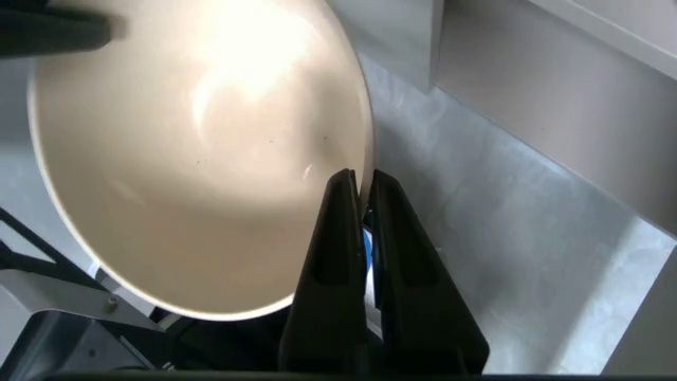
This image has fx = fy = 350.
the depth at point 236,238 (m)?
0.185 m, roughly.
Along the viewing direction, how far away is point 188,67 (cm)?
It's roughly 17.6 cm from the lens.
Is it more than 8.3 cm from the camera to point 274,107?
yes
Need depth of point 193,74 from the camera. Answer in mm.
The camera is 178 mm from point 193,74.
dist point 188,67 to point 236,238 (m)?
0.092 m or so.
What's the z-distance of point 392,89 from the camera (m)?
Somewhere near 0.636 m.
